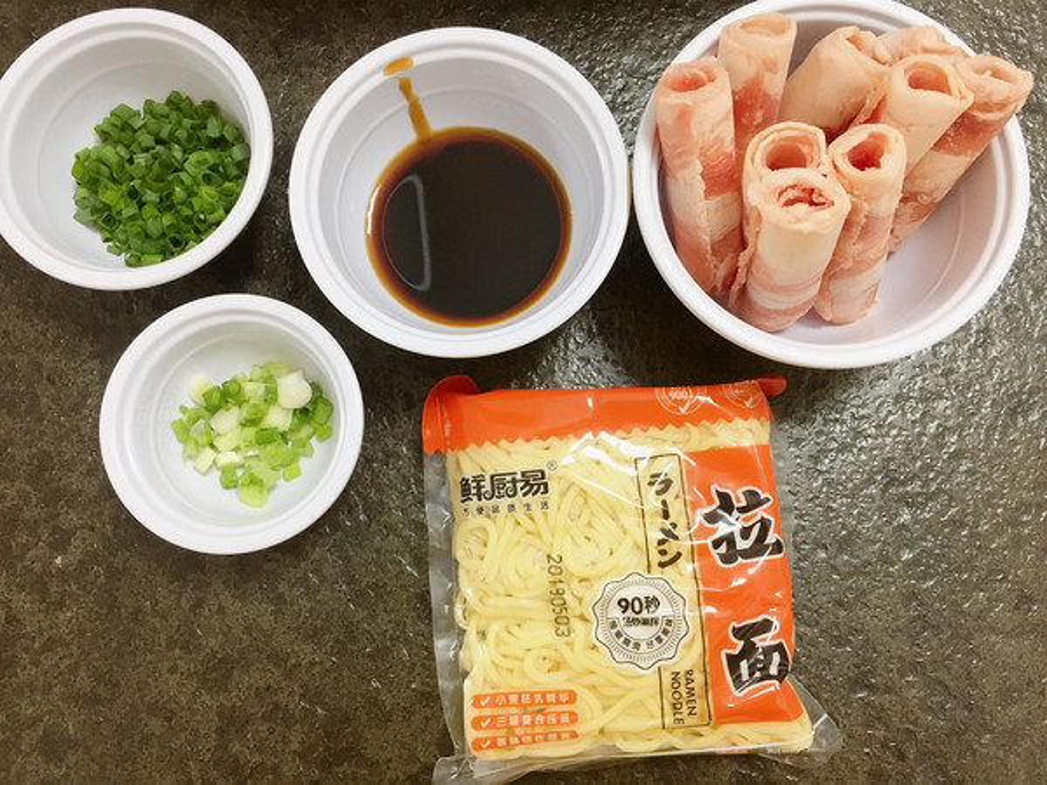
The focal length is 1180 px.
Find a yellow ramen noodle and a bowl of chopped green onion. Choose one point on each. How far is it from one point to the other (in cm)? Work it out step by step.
Yellow ramen noodle: pixel (566, 587), depth ≈ 42.8 cm
Bowl of chopped green onion: pixel (232, 424), depth ≈ 45.3 cm
Offset in the image plane ≈ 14.0 cm
Depth offset = 45.3 - 42.8 = 2.5 cm
Straight-line distance = √(offset in the image plane² + depth offset²) = √(14.0² + 2.5²) = 14.2 cm
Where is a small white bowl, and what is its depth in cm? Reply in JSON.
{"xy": [447, 102], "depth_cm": 44.4}
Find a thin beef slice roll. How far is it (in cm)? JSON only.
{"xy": [700, 170], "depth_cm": 38.7}
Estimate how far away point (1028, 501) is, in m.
0.462
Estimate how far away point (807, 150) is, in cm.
37.6
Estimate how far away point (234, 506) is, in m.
0.450
